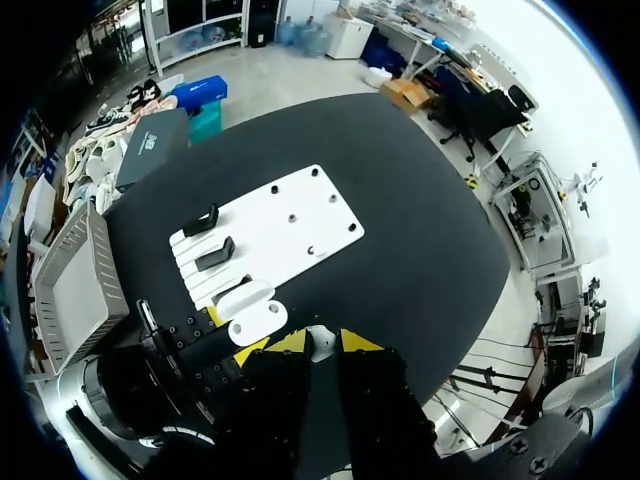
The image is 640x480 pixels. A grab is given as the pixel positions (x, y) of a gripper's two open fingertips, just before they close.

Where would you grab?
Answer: [[213, 247], [225, 271]]

